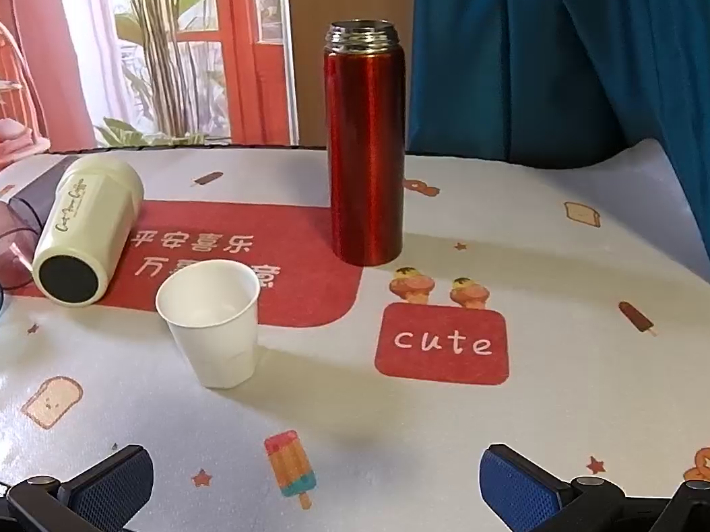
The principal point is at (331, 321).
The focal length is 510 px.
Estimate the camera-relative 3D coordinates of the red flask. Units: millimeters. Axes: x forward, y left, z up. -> 357, -36, 140
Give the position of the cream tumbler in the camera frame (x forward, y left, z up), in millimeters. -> 378, 187, 83
